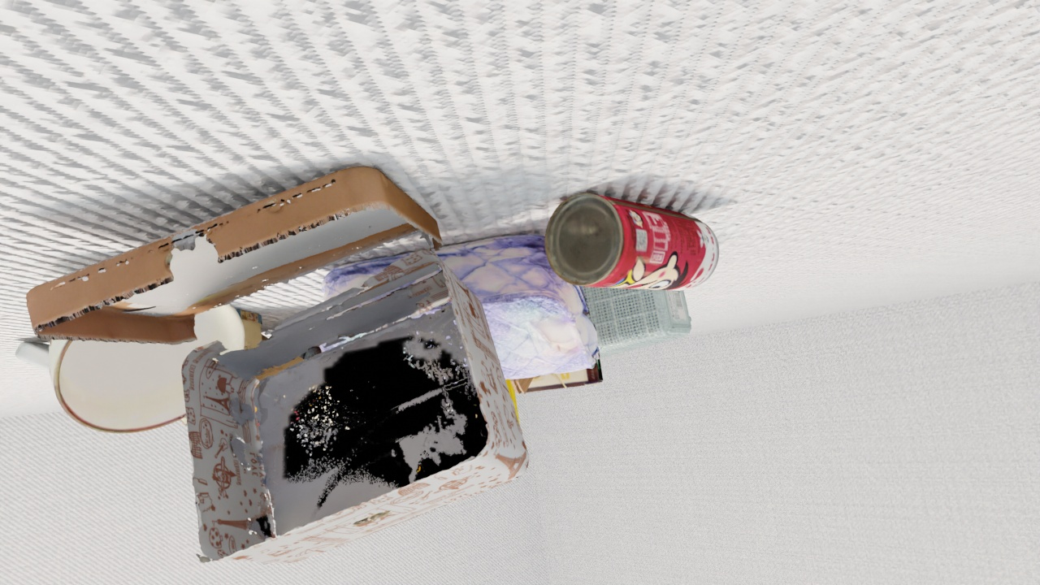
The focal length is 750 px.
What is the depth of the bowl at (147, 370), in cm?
48.1
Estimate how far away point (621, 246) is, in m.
0.443
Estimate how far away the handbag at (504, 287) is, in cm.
56.2
